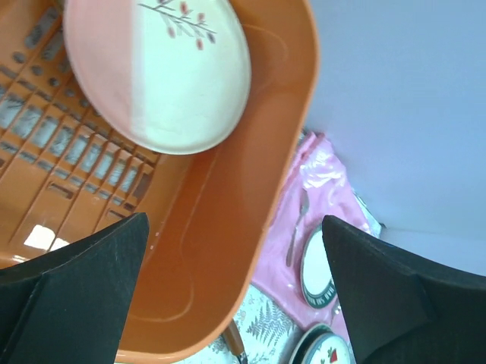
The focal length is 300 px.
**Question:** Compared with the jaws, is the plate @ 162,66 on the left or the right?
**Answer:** left

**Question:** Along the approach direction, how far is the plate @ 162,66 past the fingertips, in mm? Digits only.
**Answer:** 203

